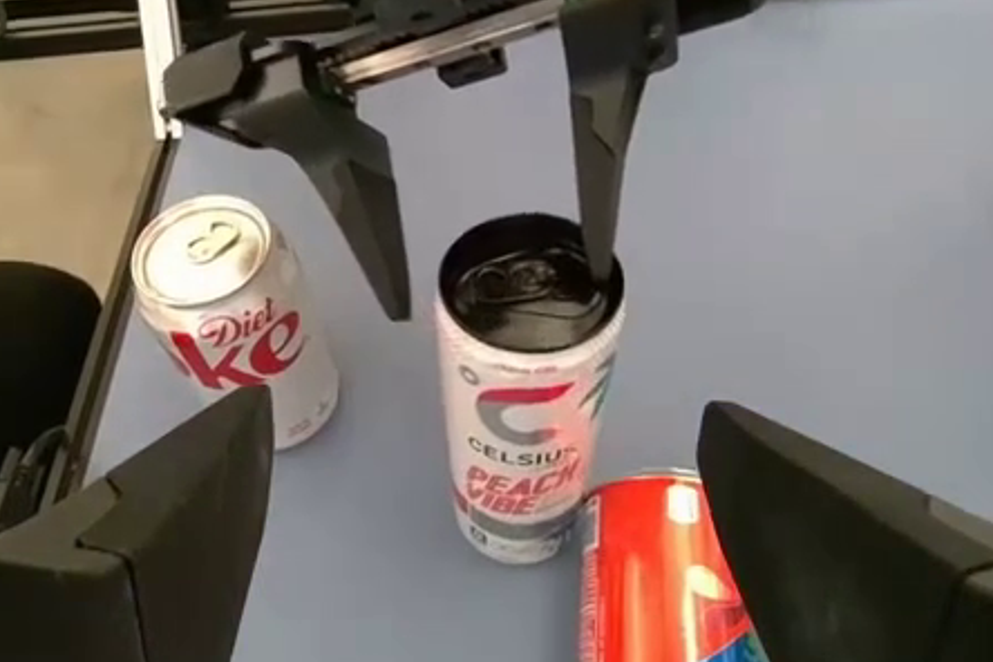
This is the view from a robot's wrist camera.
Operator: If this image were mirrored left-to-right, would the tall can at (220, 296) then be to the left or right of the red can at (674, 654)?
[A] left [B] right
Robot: B
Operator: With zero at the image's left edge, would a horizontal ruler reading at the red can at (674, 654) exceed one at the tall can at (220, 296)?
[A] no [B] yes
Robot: B
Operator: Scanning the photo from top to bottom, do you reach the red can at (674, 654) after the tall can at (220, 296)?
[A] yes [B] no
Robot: A
